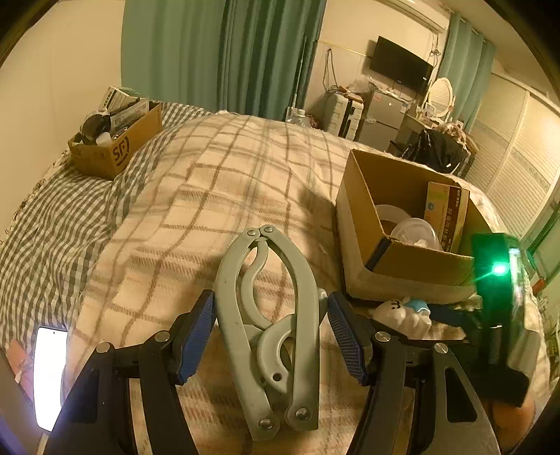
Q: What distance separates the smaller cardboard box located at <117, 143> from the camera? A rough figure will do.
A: roughly 0.31 m
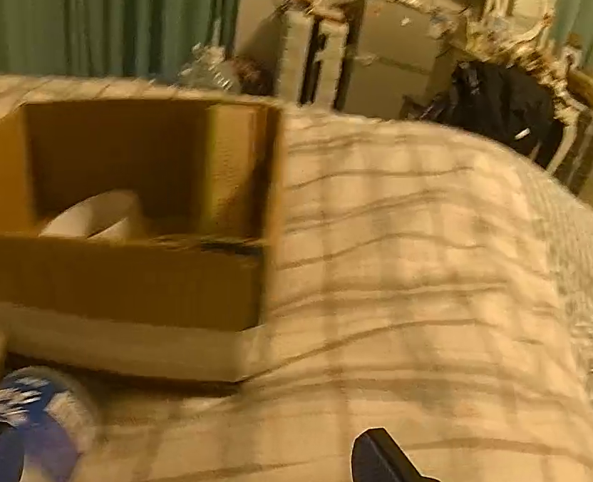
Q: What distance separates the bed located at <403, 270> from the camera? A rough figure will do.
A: roughly 0.31 m
